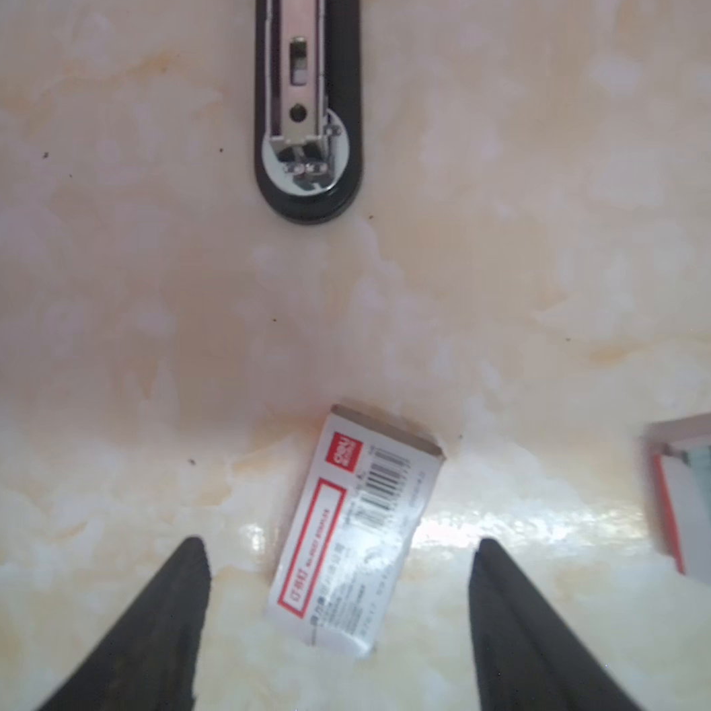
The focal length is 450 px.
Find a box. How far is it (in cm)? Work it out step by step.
Position in the image: (372, 473)
Edge pixels: (295, 514), (406, 555)
Size in the image = √((406 - 295)² + (555 - 514)²) = 118 px
True size ≈ 3.8 cm
Distance = focal length × true size / size in the image = 450 × 3.8 / 118 = 14.5 cm
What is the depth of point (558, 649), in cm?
6.4
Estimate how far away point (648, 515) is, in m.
0.150
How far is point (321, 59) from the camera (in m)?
0.126
